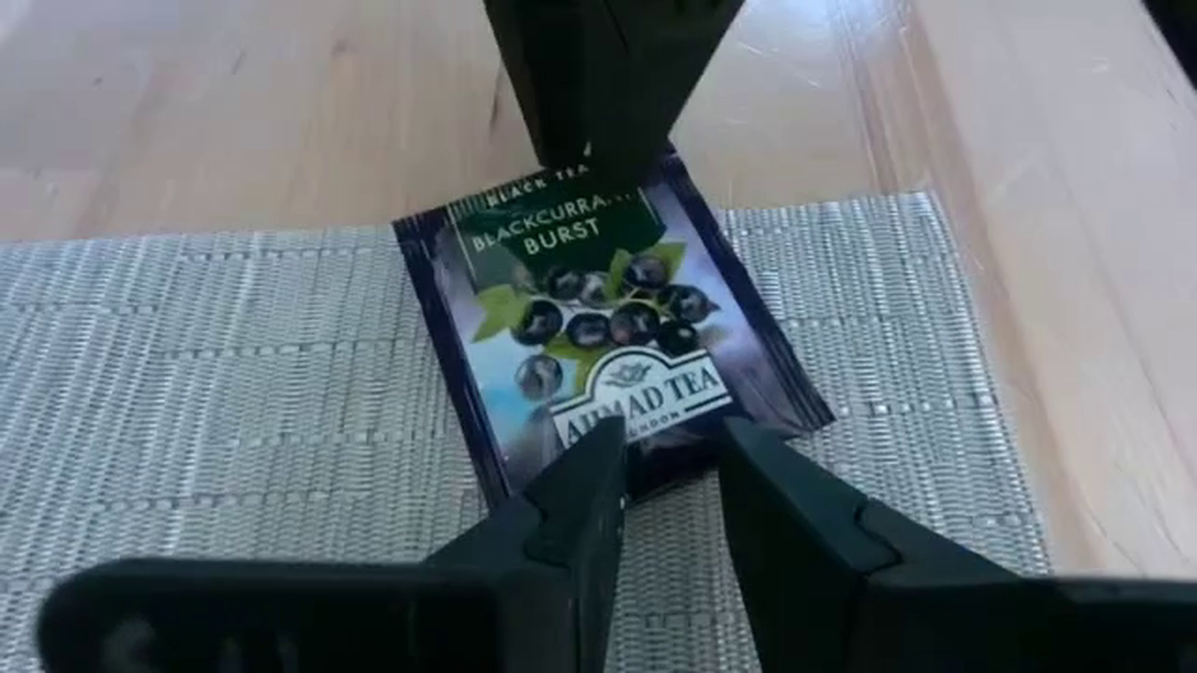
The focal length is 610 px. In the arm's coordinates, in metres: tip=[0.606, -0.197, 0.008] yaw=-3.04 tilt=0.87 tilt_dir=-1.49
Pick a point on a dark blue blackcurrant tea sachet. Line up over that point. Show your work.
Dark blue blackcurrant tea sachet: pixel (599, 318)
Going straight down, the gripper lands at: (659, 448)
Error right in the image ≈ -0.011 m
Error up in the image ≈ 0.026 m
Image right, in the arm's axes = (cos(yaw), sin(yaw)) = (cos(-3.04), sin(-3.04)) = (-0.995, -0.101)
Image up, in the arm's axes = (-sin(yaw), cos(yaw)) = (0.101, -0.995)
Move = error right * image right + error up * image up = -0.011 * (-0.995, -0.101) + 0.026 * (0.101, -0.995) = (0.014, -0.025) m
Target = tip + move = (0.606, -0.197) + (0.014, -0.025) = (0.620, -0.222) m
Length of the move = sqrt(0.014^2 + (-0.025)^2) = 0.029 m
Lined up before the move (within 0.02 m)? 0.029 >= 0.02, so no
